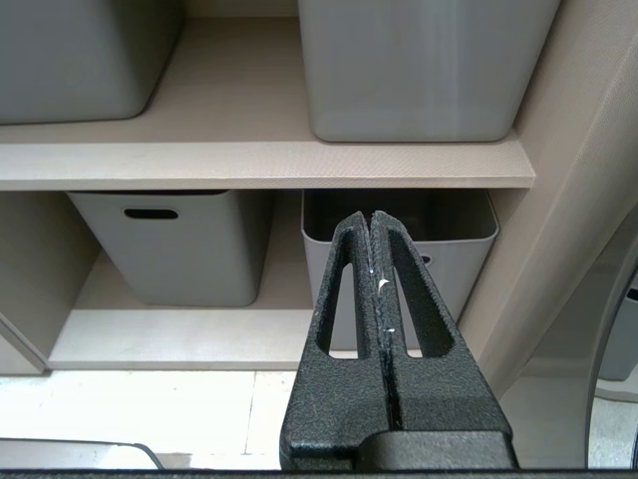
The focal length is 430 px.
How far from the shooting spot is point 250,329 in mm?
798

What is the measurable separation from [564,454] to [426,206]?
0.519 metres

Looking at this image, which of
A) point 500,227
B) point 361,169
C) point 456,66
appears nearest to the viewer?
point 456,66

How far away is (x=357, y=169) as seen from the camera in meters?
0.468

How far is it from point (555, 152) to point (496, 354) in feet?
1.089

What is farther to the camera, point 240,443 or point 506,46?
point 240,443

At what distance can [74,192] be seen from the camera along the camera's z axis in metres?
0.610

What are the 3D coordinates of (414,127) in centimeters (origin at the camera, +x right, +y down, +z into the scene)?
(10.3, -12.2, 46.9)

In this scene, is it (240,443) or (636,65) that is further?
(240,443)

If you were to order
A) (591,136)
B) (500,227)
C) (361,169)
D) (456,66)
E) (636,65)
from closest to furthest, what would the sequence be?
(636,65)
(591,136)
(456,66)
(361,169)
(500,227)

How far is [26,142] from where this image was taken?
0.511 metres

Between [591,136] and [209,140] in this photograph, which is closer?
[591,136]

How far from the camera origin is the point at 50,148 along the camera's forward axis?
505 millimetres

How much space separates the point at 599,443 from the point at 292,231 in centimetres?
70.6

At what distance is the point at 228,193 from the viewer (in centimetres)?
61.0

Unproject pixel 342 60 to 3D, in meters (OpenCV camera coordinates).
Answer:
(0.022, -0.171, 0.415)

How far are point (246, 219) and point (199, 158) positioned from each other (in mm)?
214

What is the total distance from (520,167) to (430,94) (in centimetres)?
12.8

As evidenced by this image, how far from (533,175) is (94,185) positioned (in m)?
0.472

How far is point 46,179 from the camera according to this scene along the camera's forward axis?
46.8cm

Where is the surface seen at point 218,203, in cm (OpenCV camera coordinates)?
(-14.2, -5.2, 61.7)

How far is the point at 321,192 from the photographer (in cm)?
76.6

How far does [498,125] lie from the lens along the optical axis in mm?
466
